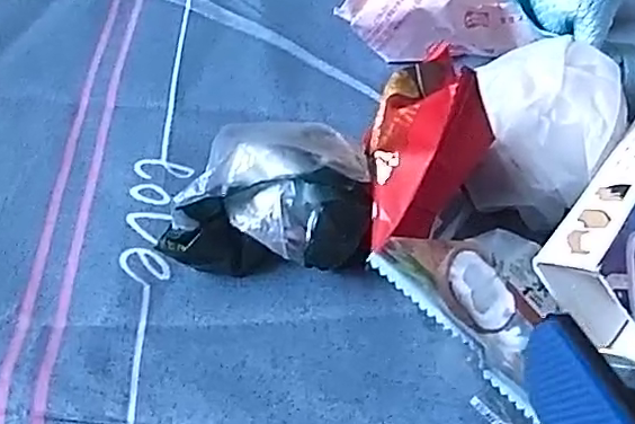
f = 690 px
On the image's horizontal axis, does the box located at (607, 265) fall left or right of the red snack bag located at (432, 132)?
right
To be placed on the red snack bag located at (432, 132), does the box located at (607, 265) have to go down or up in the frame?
up
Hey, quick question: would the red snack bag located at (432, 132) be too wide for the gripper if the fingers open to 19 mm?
yes
